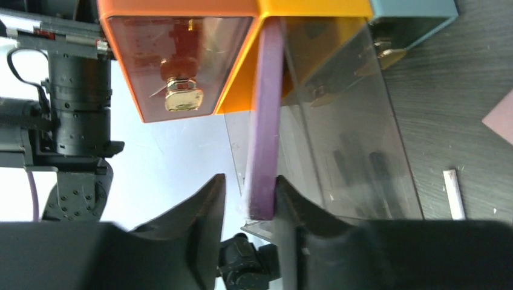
Sideways, where's the white stick compared to the fingertips? Tell me briefly. 15.1 cm right or so.
What is the depth gap between the gripper fingertips and the white stick, along the approach direction only? Tell me briefly. 2.8 cm forward.
